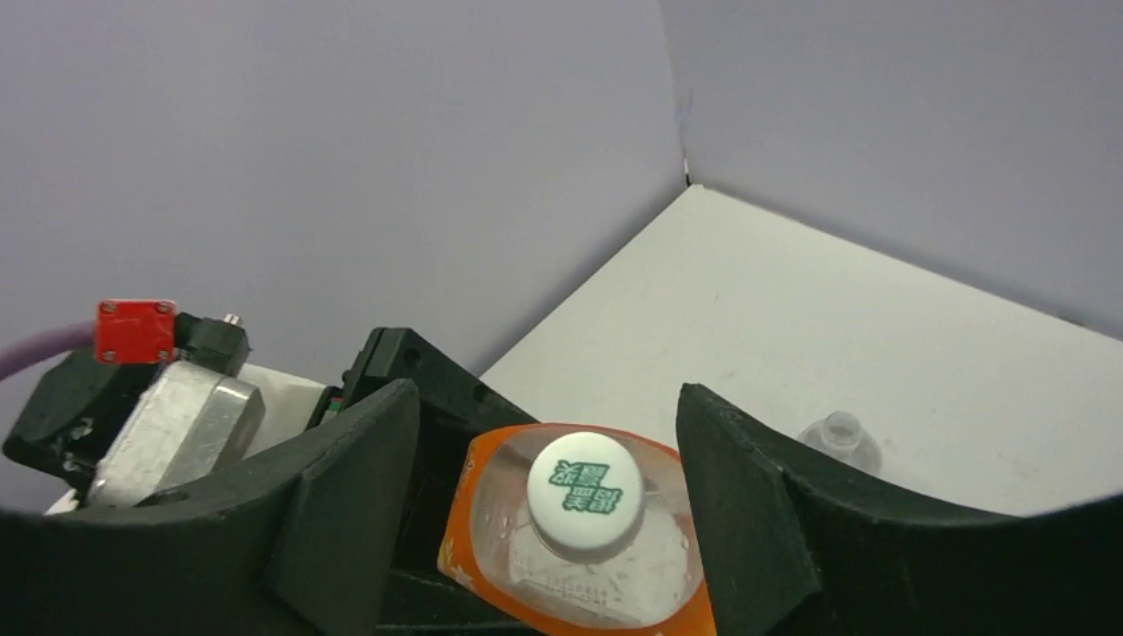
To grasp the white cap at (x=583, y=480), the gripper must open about 2.9 cm.
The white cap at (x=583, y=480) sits 14.5 cm from the camera.
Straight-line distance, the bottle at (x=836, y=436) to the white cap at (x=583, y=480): 39.6 cm.
